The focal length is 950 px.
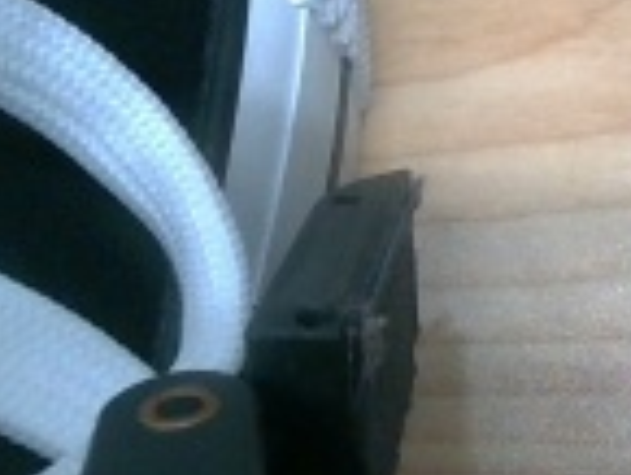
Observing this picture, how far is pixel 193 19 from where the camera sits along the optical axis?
0.100 m

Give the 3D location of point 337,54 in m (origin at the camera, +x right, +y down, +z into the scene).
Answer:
(0.003, -0.022, 0.116)

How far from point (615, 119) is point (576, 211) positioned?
0.61 inches

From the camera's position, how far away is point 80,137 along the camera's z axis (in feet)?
0.291

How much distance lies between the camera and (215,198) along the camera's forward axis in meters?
0.090

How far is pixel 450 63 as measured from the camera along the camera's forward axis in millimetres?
135

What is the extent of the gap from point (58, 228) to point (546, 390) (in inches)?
2.22

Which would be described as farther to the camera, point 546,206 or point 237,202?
point 546,206

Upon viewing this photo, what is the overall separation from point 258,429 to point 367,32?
0.245ft

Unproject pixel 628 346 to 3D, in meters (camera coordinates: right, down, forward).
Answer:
(0.038, 0.013, 0.109)

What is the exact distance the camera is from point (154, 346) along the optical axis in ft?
0.300

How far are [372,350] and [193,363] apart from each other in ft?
0.066

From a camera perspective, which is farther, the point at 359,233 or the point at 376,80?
the point at 376,80

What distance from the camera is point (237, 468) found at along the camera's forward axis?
0.206ft

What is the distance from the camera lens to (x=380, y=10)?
0.466 feet

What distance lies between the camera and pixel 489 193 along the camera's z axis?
4.85 inches

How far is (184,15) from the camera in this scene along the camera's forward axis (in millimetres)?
100

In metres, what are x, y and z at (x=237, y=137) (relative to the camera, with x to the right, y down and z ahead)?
(-0.007, -0.010, 0.096)

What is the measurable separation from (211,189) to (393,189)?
1.8cm
